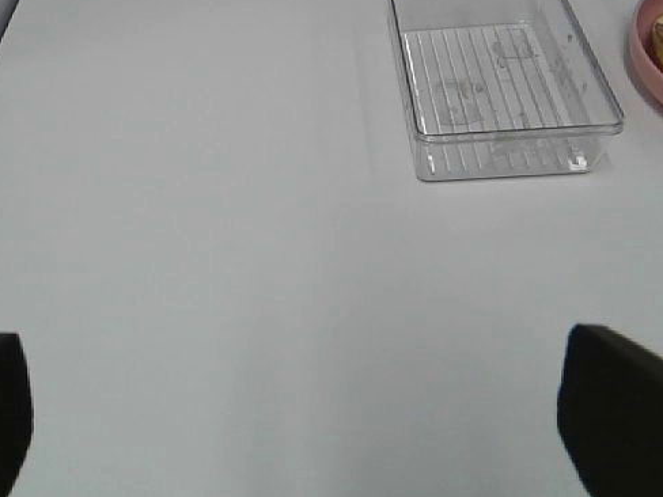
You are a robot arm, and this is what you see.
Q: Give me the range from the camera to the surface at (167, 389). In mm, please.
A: About 382 millimetres.
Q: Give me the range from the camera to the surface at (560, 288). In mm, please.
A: About 420 millimetres.
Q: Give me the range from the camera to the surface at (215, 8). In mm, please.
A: About 598 millimetres.
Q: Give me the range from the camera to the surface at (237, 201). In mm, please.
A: About 462 millimetres.
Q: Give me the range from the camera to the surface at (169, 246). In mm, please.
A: About 440 millimetres.
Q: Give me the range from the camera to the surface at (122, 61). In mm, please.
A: About 554 millimetres.
